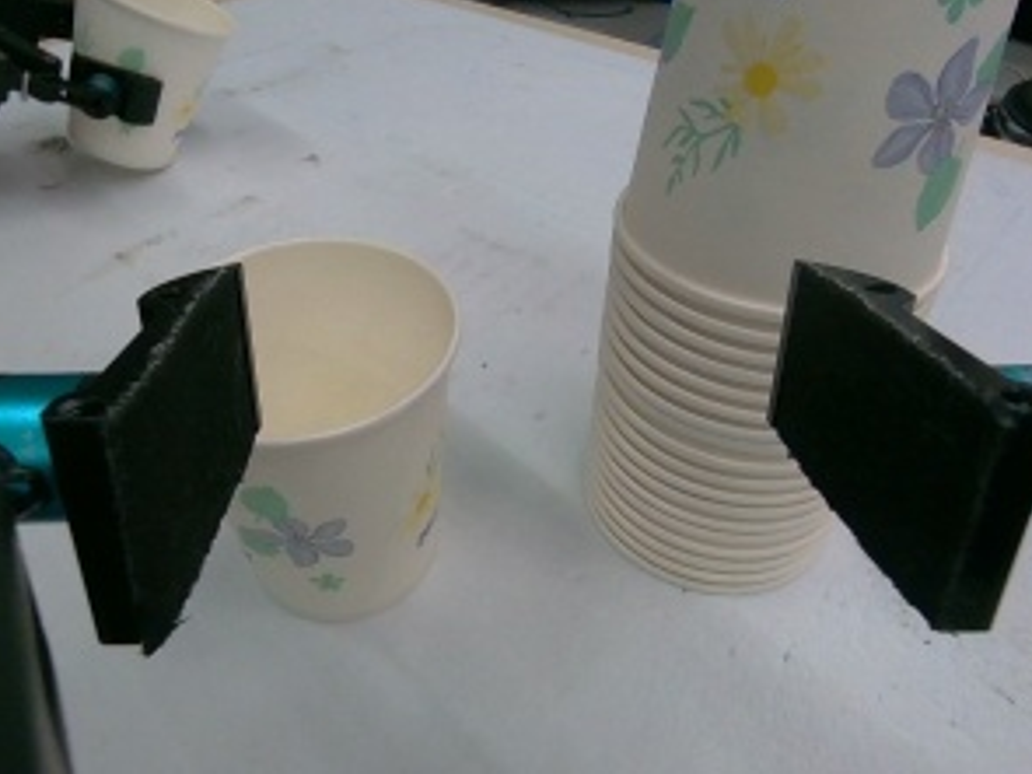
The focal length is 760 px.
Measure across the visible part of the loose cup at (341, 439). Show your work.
Actual size ~ 9.8 cm
Endpoints: (332, 619), (353, 241)
Size in pixels = sqrt((353 - 332)**2 + (619 - 241)**2) = 379 px
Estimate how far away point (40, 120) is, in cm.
46.3
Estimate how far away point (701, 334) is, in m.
0.160
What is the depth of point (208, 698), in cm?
18.7
